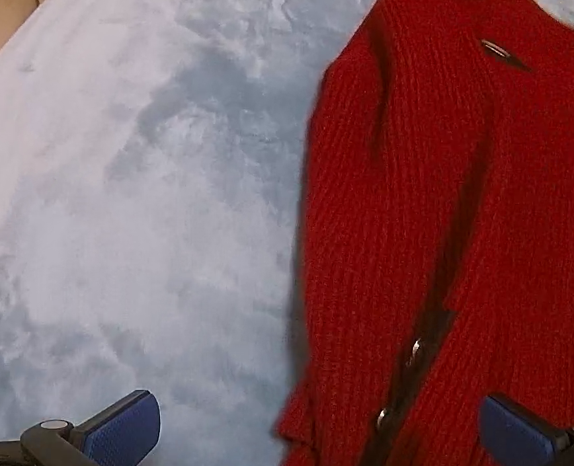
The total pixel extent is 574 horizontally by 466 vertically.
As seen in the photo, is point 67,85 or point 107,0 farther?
point 107,0

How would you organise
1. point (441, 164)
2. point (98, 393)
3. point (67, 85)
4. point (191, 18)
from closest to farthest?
point (98, 393), point (441, 164), point (67, 85), point (191, 18)

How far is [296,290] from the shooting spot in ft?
0.96

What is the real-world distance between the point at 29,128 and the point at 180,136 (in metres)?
0.13

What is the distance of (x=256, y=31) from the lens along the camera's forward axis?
43.6 cm

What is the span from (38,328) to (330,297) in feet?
0.56

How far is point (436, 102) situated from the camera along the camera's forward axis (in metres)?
0.36

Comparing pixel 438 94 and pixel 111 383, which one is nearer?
pixel 111 383

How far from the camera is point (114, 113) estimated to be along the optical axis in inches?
14.12

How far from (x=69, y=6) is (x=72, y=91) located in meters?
0.15

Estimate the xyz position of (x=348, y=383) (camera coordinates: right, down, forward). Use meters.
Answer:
(0.031, 0.078, 0.245)

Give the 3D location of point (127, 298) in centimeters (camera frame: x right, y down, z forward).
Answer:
(-9.4, 3.7, 27.7)

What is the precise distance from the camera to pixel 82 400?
0.774 feet

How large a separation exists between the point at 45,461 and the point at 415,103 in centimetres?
34.1

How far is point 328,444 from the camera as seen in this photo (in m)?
0.23

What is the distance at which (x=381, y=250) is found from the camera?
290 millimetres

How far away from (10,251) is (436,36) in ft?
1.26

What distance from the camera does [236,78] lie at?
1.295 ft

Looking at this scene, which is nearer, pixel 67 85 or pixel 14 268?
pixel 14 268

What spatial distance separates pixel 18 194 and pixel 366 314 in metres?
0.25

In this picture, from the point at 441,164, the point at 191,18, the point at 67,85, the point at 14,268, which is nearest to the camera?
the point at 14,268

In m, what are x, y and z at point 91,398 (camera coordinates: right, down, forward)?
(-0.106, 0.086, 0.238)

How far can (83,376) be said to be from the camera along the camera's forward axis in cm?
24.5
